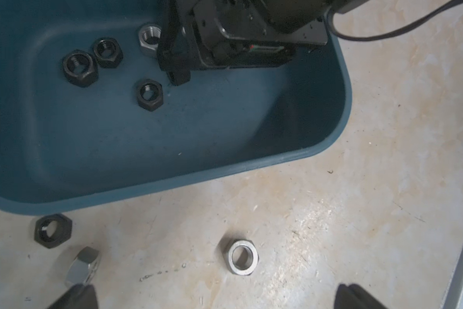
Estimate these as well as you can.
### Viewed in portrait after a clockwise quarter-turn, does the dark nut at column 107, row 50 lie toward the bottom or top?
top

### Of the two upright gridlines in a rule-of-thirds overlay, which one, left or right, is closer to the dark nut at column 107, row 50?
left

